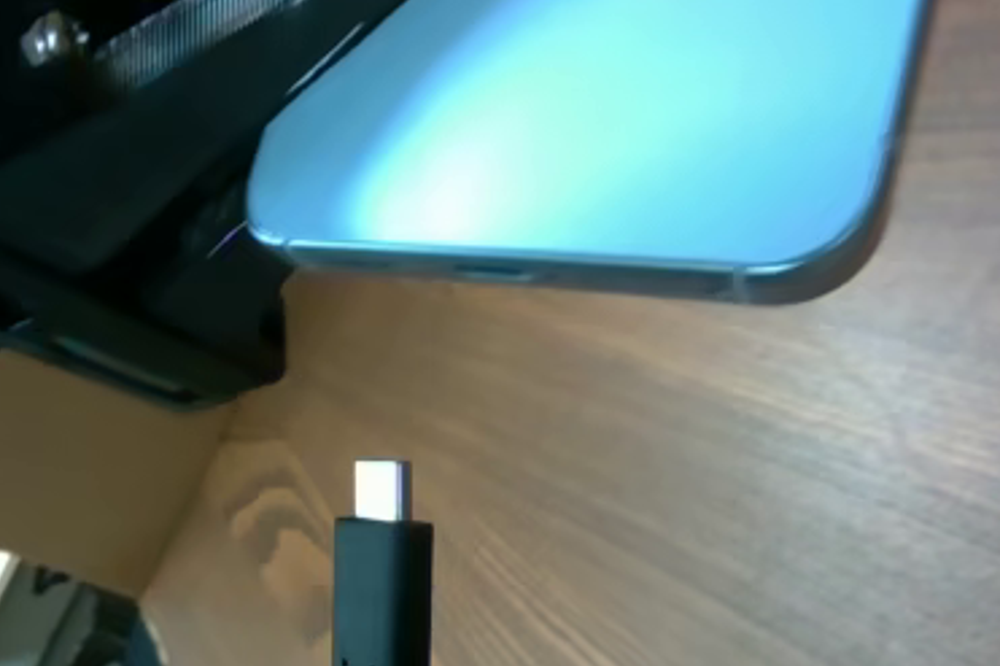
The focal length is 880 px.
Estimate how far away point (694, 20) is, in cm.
8.2
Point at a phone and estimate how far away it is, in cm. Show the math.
Location: (583, 133)
Endpoints: (262, 141), (896, 141)
Span in the image = 896 - 262 = 634 px
True span ~ 6.7 cm
Depth = focal length * true span / span in the image = 880 * 6.7 / 634 = 9.3 cm
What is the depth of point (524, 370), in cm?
54.6
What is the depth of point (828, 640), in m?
0.339
